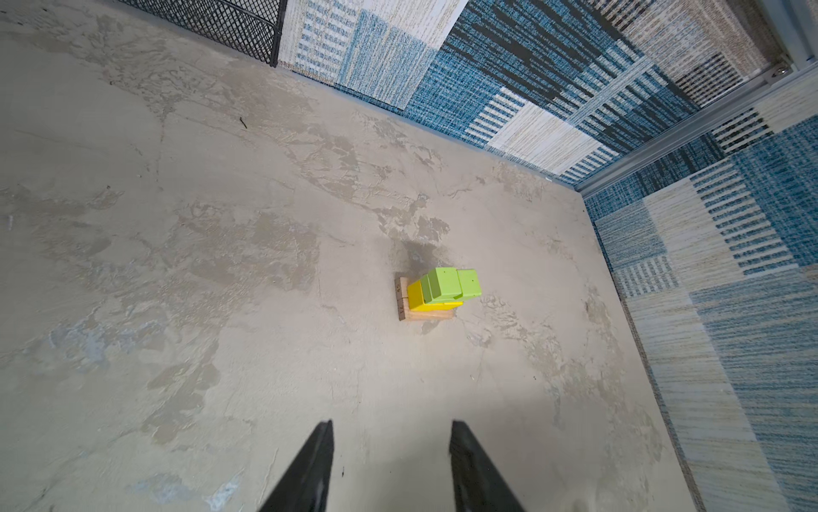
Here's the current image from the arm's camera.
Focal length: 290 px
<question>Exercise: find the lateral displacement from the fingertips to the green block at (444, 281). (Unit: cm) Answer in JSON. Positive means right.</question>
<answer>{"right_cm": 5.9}</answer>
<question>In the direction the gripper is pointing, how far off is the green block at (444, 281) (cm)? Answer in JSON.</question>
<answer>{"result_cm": 20.2}</answer>
